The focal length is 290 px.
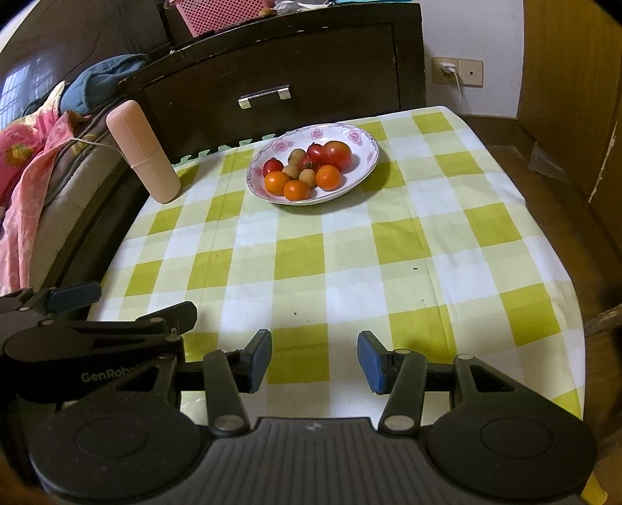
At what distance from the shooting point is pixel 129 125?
32.2 cm

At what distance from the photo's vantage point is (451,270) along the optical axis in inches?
10.61

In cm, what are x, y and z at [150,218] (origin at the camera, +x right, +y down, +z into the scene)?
(-28.1, -9.0, 44.0)

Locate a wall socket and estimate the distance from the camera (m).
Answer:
(447, 69), 0.633 m

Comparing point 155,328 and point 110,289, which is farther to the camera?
point 110,289

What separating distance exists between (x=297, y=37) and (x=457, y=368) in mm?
484

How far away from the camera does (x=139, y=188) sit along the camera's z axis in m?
0.51

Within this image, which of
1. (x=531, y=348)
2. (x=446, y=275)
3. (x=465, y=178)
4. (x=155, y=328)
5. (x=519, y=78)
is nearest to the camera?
(x=155, y=328)

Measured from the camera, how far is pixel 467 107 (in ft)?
2.46

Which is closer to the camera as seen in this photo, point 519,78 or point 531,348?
point 531,348

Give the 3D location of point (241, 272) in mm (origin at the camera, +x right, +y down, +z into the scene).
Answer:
(-83, 3, 330)

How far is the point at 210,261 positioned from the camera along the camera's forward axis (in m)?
0.35

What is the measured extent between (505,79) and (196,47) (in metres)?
0.91

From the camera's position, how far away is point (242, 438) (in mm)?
52

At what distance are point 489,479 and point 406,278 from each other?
0.831 ft

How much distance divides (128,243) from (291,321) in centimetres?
33.0

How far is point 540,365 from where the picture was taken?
190mm

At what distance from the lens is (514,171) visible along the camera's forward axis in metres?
0.73
